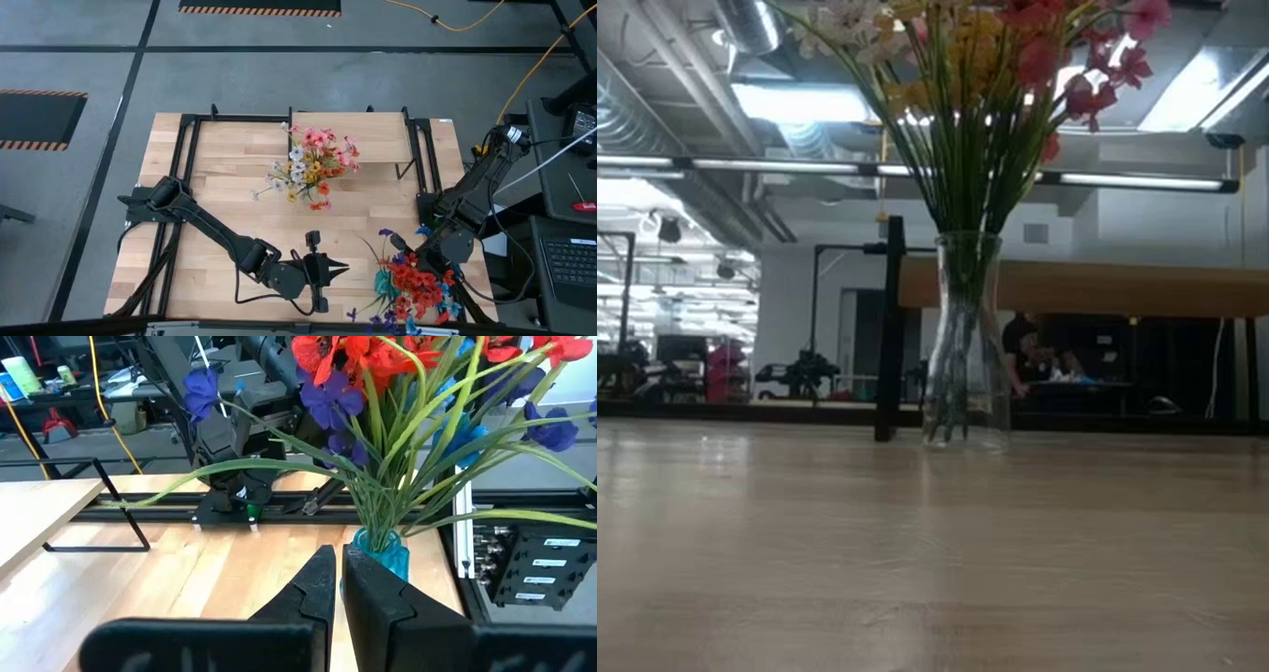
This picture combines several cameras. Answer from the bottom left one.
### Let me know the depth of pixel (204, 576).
Pixel (204, 576) sits about 17.9 inches away.

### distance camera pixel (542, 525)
I'd say 17.3 inches.

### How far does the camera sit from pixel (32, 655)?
It's about 14.9 inches away.

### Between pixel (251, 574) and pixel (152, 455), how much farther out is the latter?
94.5 inches behind.

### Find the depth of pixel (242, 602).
I'd estimate 16.1 inches.

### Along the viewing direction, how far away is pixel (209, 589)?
Estimated at 17.1 inches.

